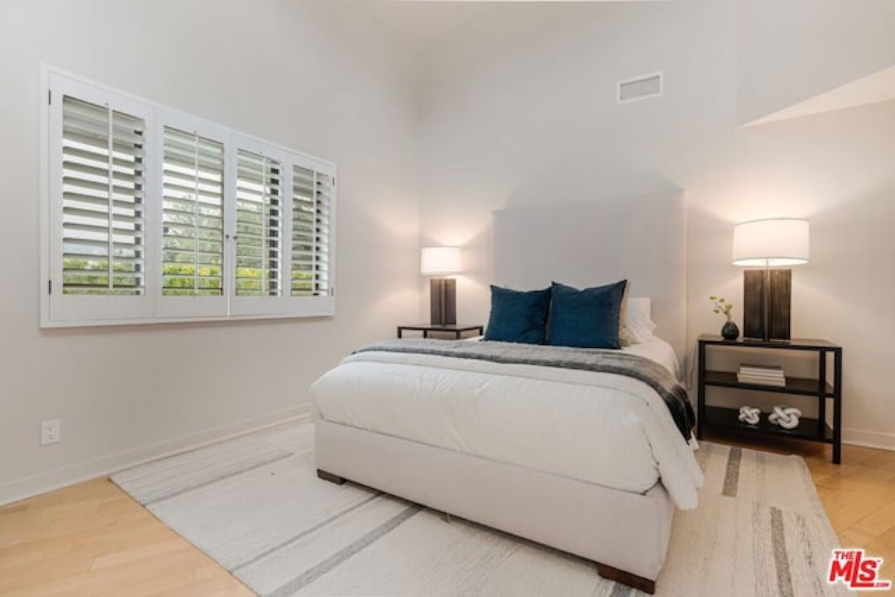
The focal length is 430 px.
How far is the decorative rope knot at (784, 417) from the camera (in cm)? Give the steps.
Endpoints: (767, 416), (801, 416)
Actual size: about 21.6 cm
Size in the image = 801 - 767 = 34 px
Depth = focal length * actual size / size in the image = 430 * 21.6 / 34 = 273.2 cm
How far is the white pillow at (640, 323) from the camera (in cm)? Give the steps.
Endpoints: (640, 297), (640, 343)
Actual size: about 33.2 cm
Size in the image = 343 - 297 = 46 px
Depth = focal length * actual size / size in the image = 430 * 33.2 / 46 = 310.3 cm
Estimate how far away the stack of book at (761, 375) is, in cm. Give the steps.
Endpoints: (736, 374), (785, 377)
Actual size: about 32.3 cm
Size in the image = sqrt((785 - 736)^2 + (377 - 374)^2) = 49 px
Depth = focal length * actual size / size in the image = 430 * 32.3 / 49 = 283.4 cm
